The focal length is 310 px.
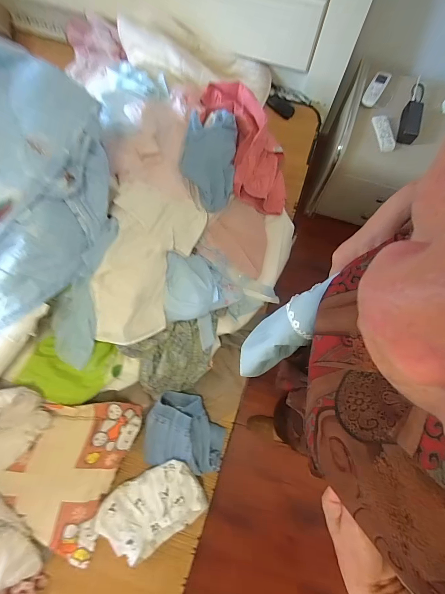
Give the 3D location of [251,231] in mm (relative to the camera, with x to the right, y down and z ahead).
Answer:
(87, -198, 944)

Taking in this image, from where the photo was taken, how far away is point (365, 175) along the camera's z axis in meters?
1.131

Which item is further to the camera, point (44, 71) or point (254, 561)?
point (254, 561)

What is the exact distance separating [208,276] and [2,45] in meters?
0.619

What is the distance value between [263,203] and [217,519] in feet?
3.733

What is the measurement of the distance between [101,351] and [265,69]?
3.475 feet

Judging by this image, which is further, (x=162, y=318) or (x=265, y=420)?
(x=265, y=420)

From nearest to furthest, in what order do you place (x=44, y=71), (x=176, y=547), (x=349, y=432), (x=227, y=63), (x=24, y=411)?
(x=349, y=432)
(x=44, y=71)
(x=24, y=411)
(x=176, y=547)
(x=227, y=63)

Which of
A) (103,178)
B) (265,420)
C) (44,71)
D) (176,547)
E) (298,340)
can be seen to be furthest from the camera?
(265,420)

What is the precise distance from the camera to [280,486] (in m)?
1.133

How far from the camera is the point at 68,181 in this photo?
635 mm

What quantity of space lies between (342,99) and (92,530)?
4.929 feet

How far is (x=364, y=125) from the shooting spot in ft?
3.556

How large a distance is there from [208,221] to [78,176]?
0.360m

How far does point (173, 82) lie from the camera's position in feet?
3.343

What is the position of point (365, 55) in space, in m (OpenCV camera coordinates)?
(0.457, -0.773, 0.992)

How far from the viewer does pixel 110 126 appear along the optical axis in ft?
2.778

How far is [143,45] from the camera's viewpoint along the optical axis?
0.993m

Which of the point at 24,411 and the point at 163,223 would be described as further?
the point at 163,223

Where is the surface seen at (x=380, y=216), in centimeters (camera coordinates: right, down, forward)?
(19.4, -9.8, 38.0)

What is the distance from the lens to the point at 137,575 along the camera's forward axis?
2.549ft

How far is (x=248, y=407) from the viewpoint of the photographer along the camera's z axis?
1238 millimetres

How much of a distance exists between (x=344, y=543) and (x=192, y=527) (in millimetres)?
620
